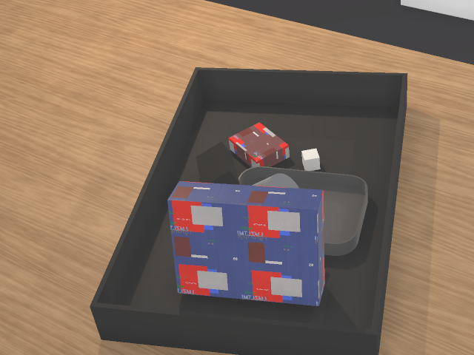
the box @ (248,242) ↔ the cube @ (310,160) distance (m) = 0.30
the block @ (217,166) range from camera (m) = 1.43
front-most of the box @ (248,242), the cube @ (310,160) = box
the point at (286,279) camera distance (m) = 1.21
